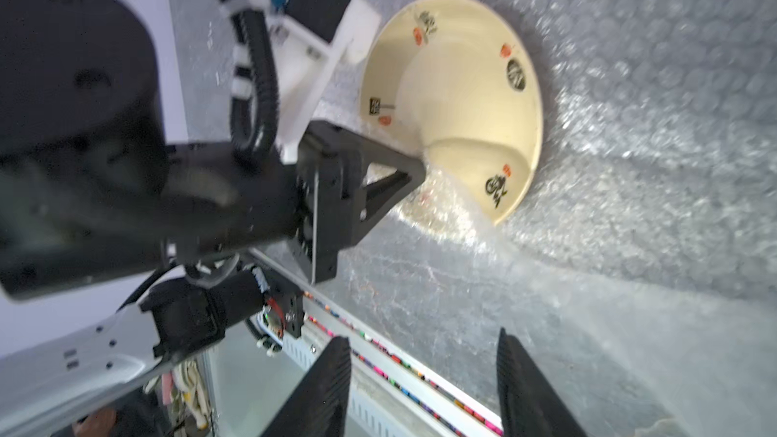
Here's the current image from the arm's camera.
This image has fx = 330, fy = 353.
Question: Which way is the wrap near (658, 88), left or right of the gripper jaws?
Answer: Right

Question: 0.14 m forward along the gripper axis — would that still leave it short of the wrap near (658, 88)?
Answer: No

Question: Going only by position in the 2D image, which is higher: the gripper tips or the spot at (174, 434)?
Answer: The gripper tips

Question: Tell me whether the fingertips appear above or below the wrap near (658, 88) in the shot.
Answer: Below

